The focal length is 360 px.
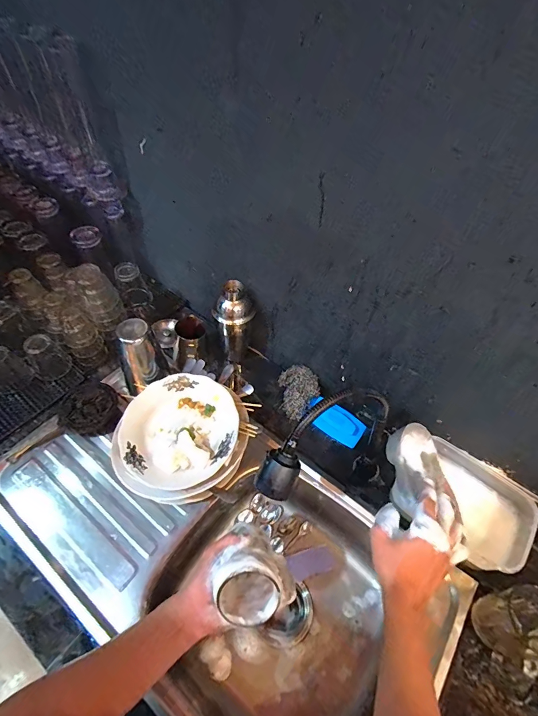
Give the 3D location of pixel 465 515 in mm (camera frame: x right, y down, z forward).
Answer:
(330, 265, 604)

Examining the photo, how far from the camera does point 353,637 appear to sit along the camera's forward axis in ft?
2.003

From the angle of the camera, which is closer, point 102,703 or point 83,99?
point 102,703

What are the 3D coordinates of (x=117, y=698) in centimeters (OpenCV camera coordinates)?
(-15.5, 34.8, 36.6)

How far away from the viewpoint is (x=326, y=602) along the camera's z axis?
0.645 metres

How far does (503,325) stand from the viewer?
1.426 ft

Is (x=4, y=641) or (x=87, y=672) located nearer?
(x=87, y=672)

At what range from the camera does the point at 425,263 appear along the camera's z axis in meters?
0.452

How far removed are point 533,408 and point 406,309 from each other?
212 mm

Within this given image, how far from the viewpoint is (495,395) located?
506mm

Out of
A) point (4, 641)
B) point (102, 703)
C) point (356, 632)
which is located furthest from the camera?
point (4, 641)

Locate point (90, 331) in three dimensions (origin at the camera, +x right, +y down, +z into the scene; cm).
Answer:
(-36.1, -5.3, 72.8)

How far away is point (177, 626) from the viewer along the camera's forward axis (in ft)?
1.383

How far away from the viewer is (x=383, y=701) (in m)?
0.360

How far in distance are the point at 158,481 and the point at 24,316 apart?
0.483 metres

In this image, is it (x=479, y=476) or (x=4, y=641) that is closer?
(x=479, y=476)

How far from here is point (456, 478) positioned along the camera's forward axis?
63.4 centimetres

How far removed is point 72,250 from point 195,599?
0.698 m

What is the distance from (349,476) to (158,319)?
54.8 centimetres

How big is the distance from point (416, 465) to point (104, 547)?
1.647 ft

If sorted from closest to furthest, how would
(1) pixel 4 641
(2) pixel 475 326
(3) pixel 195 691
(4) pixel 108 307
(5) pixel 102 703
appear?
(5) pixel 102 703 < (2) pixel 475 326 < (3) pixel 195 691 < (4) pixel 108 307 < (1) pixel 4 641

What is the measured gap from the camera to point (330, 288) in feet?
1.906

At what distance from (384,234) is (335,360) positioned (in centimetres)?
27.4
